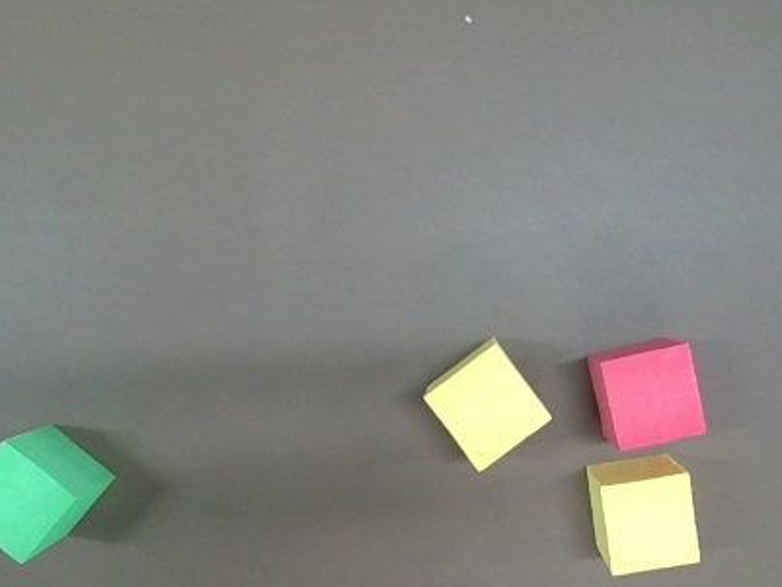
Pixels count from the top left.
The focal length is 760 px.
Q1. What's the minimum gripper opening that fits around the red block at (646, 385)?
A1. 66 mm

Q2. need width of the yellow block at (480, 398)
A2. 59 mm

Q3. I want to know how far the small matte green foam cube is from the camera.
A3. 494 mm

